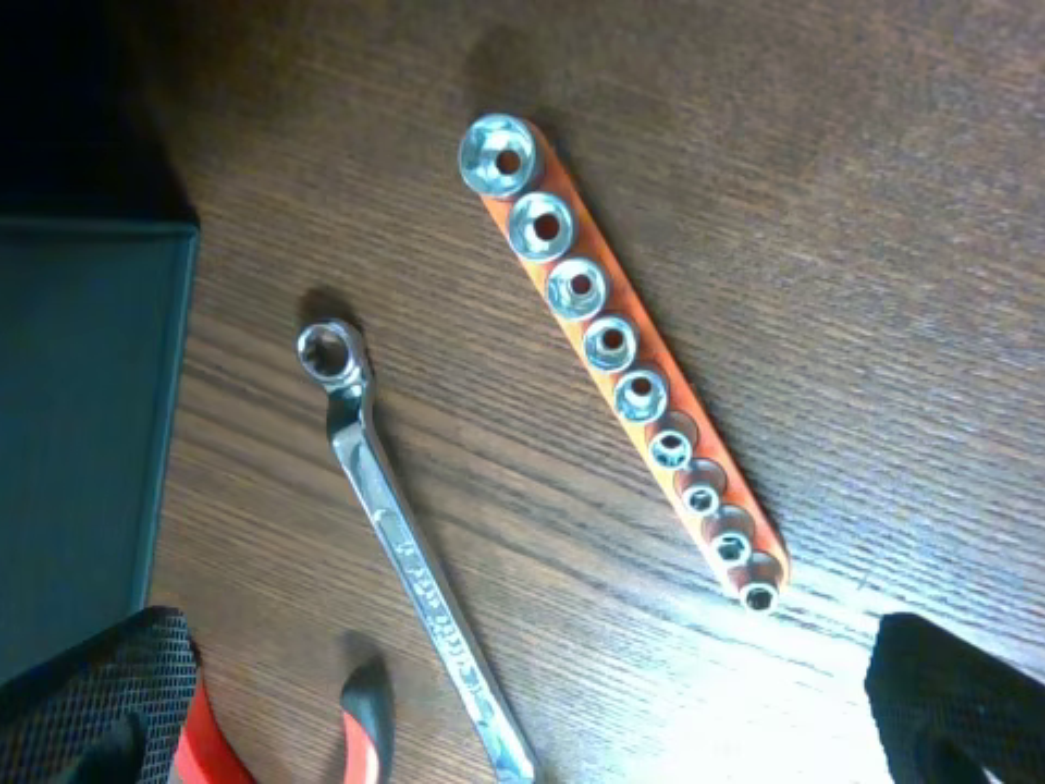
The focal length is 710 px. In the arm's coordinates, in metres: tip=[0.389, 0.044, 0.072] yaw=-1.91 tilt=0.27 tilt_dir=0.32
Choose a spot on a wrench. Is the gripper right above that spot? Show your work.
Wrench: at (329, 338)
Where the gripper would land: (585, 462)
Gap right in the image ≈ -0.063 m
Gap up in the image ≈ 0.029 m
Image right, in the arm's axes = (cos(yaw), sin(yaw)) = (cos(-1.91), sin(-1.91)) = (-0.333, -0.943)
Image up, in the arm's axes = (-sin(yaw), cos(yaw)) = (0.943, -0.333)
Move = gap right × image right + gap up × image up = -0.063 × (-0.333, -0.943) + 0.029 × (0.943, -0.333) = (0.048, 0.050) m
New position = tip + move = (0.389, 0.044) + (0.048, 0.050) = (0.437, 0.094) m
Distance to move = √(0.048² + 0.050²) = 0.069 m
Lined up (within 0.02 m)? 0.069 ≥ 0.02, so no
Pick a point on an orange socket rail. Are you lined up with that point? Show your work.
Orange socket rail: at (514, 173)
Where the gripper would land: (585, 462)
Gap right in the image ≈ -0.014 m
Gap up in the image ≈ 0.066 m
Image right, in the arm's axes = (cos(yaw), sin(yaw)) = (cos(-1.91), sin(-1.91)) = (-0.333, -0.943)
Image up, in the arm's axes = (-sin(yaw), cos(yaw)) = (0.943, -0.333)
Move = gap right × image right + gap up × image up = -0.014 × (-0.333, -0.943) + 0.066 × (0.943, -0.333) = (0.067, -0.009) m
New position = tip + move = (0.389, 0.044) + (0.067, -0.009) = (0.456, 0.035) m
Distance to move = √(0.067² + (-0.009)²) = 0.068 m
Lined up (within 0.02 m)? 0.068 ≥ 0.02, so no
